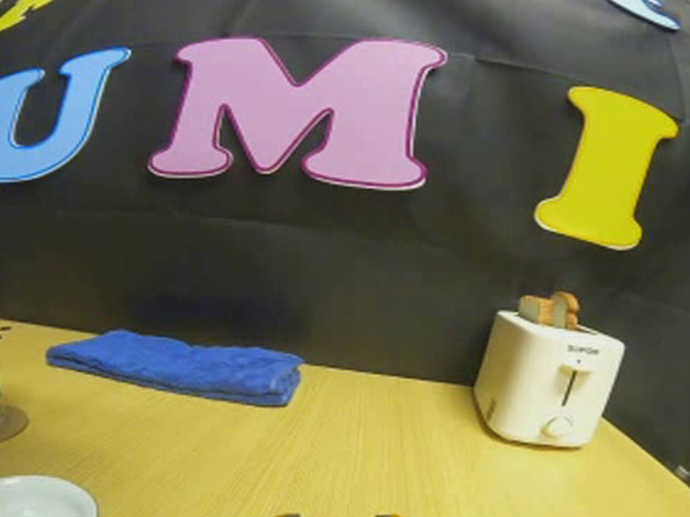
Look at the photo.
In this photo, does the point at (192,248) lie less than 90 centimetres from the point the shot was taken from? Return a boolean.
True
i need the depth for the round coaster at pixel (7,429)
I'd say 25.5 centimetres.
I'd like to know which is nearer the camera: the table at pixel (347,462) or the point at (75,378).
The table at pixel (347,462) is closer.
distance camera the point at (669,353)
Somewhere near 52.5 centimetres.
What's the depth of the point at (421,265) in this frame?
55.2 centimetres, roughly.
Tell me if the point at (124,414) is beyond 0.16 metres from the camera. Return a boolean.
True
